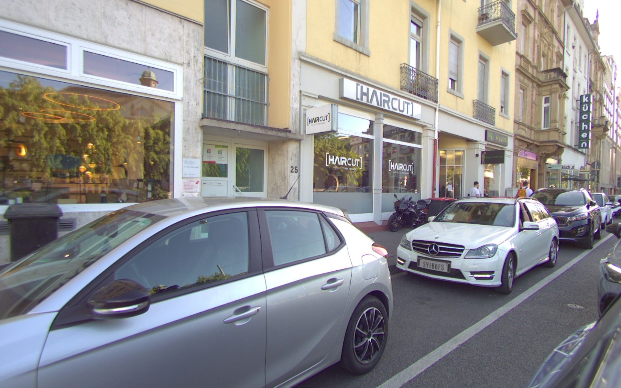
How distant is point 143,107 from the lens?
831 centimetres

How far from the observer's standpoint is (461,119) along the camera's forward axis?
44.8 feet

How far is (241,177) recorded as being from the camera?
947 centimetres

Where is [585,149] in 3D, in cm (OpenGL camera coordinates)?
(2717, 382, -3120)

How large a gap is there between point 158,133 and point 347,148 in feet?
34.0

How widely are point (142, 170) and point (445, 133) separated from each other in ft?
43.2

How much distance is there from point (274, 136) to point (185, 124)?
7.36ft

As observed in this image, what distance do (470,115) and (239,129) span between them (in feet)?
37.2

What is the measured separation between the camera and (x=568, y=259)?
7207 millimetres

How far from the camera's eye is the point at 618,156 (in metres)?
50.6

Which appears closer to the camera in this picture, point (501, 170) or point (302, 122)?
point (302, 122)

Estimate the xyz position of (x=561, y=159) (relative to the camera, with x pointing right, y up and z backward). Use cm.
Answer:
(1994, 231, -2515)

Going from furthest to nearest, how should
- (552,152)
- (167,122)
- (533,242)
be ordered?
(552,152) → (167,122) → (533,242)

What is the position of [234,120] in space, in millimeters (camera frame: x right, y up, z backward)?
(-1453, 1364, -6527)

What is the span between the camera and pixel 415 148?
1217 centimetres

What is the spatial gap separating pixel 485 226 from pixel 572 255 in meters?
4.25

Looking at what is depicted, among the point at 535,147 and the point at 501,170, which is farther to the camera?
the point at 535,147

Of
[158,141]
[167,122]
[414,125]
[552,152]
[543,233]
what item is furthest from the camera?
[552,152]

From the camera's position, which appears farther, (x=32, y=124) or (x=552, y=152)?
(x=552, y=152)

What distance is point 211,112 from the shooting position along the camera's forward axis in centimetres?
721

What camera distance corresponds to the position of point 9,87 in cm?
748

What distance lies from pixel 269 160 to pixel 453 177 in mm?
12717

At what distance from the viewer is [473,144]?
15354mm
